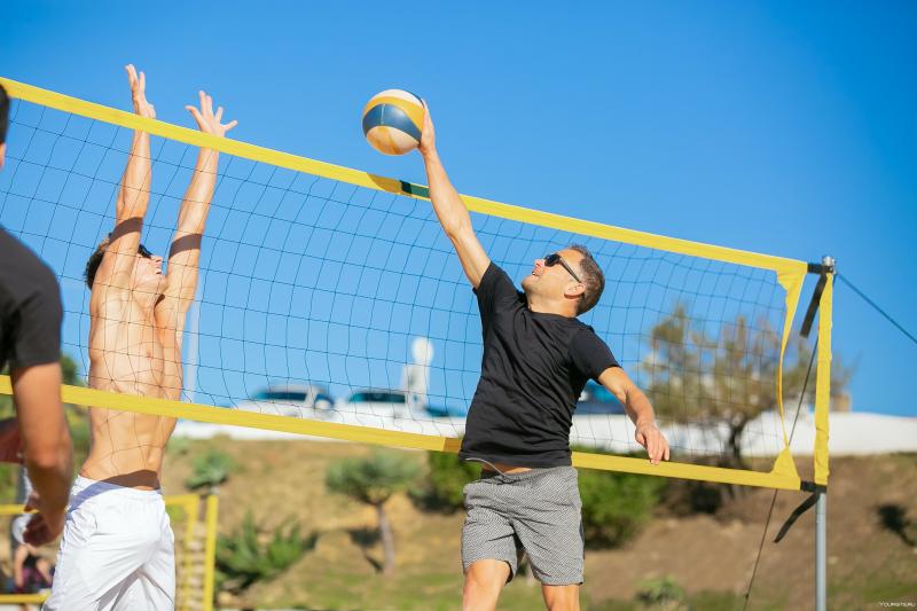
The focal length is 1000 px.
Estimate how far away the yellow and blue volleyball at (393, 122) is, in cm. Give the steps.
Edge pixels: (393, 88), (393, 155)
True span ≈ 28.7 cm
Span in pixels = 155 − 88 = 67 px
Depth = focal length × true span / span in pixels = 1000 × 28.7 / 67 = 428.4 cm
